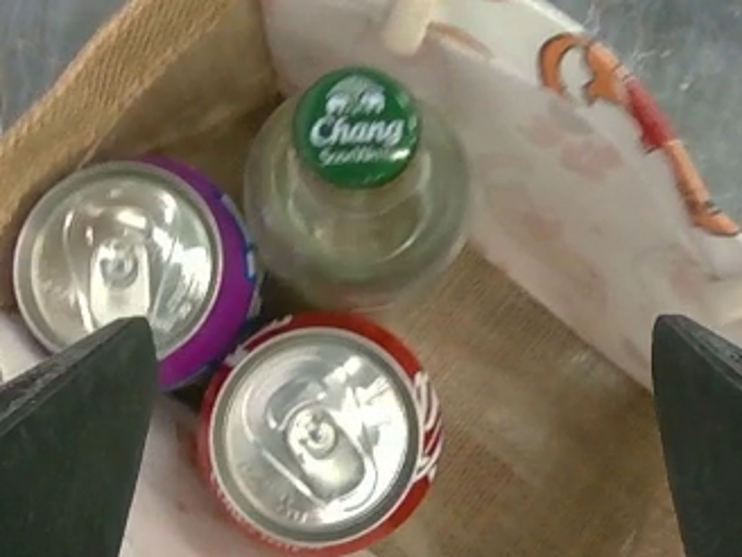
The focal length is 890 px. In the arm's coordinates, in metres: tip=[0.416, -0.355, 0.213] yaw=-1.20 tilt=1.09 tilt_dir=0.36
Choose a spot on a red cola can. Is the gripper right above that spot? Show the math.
Red cola can: at (320, 438)
Going straight down, the gripper lands at: (395, 355)
Offset right in the picture ≈ -0.019 m
Offset up in the picture ≈ -0.021 m
Picture right, in the arm's axes = (cos(yaw), sin(yaw)) = (cos(-1.20), sin(-1.20)) = (0.362, -0.932)
Picture up, in the arm's axes = (-sin(yaw), cos(yaw)) = (0.932, 0.362)
Move = offset right × picture right + offset up × picture up = -0.019 × (0.362, -0.932) + (-0.021) × (0.932, 0.362) = (-0.026, 0.010) m
New position = tip + move = (0.416, -0.355) + (-0.026, 0.010) = (0.390, -0.345) m
Length of the move = √((-0.026)² + 0.010²) = 0.028 m
Lined up (within 0.02 m)? 0.028 ≥ 0.02, so no
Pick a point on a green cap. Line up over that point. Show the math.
Green cap: at (356, 121)
Going straight down, the gripper lands at: (395, 355)
Offset right in the picture ≈ -0.008 m
Offset up in the picture ≈ 0.045 m
Picture right, in the arm's axes = (cos(yaw), sin(yaw)) = (cos(-1.20), sin(-1.20)) = (0.362, -0.932)
Picture up, in the arm's axes = (-sin(yaw), cos(yaw)) = (0.932, 0.362)
Move = offset right × picture right + offset up × picture up = -0.008 × (0.362, -0.932) + 0.045 × (0.932, 0.362) = (0.039, 0.024) m
New position = tip + move = (0.416, -0.355) + (0.039, 0.024) = (0.455, -0.331) m
Length of the move = √(0.039² + 0.024²) = 0.046 m
Lined up before the move (within 0.02 m)? 0.046 ≥ 0.02, so no
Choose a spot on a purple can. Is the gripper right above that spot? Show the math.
Purple can: at (143, 238)
Going straight down, the gripper lands at: (395, 355)
Offset right in the picture ≈ -0.066 m
Offset up in the picture ≈ 0.030 m
Picture right, in the arm's axes = (cos(yaw), sin(yaw)) = (cos(-1.20), sin(-1.20)) = (0.362, -0.932)
Picture up, in the arm's axes = (-sin(yaw), cos(yaw)) = (0.932, 0.362)
Move = offset right × picture right + offset up × picture up = -0.066 × (0.362, -0.932) + 0.030 × (0.932, 0.362) = (0.004, 0.072) m
New position = tip + move = (0.416, -0.355) + (0.004, 0.072) = (0.420, -0.283) m
Length of the move = √(0.004² + 0.072²) = 0.072 m
Lined up (within 0.02 m)? 0.072 ≥ 0.02, so no
